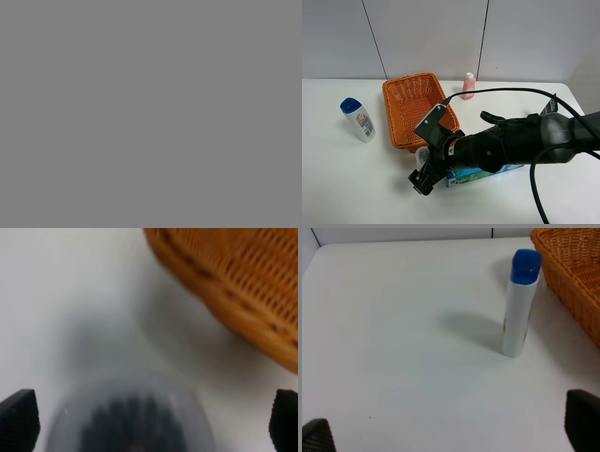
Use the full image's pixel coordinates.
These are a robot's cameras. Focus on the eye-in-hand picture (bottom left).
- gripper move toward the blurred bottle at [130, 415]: 1.4 cm left, 6.0 cm down, 7.6 cm forward
